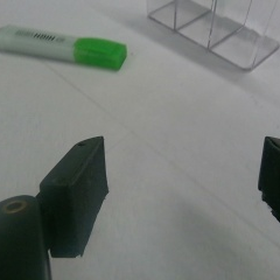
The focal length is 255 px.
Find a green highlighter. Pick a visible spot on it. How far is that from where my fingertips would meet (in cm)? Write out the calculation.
Where the fingertips would meet: pixel (180, 154), depth ≈ 11.2 cm
Green highlighter: pixel (60, 47), depth ≈ 21.3 cm
Forward = object depth - fingertip depth = 21.3 - 11.2 = 10.1 cm
Right of the fingertips ≈ -9.4 cm
Down from the fingertips ≈ -8.4 cm
Total distance = √(forward² + right² + down²) = √(10.1² + (-9.4)² + (-8.4)²) = 16.2 cm
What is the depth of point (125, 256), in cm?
13.2
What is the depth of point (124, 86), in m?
0.205
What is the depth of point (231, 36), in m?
0.204
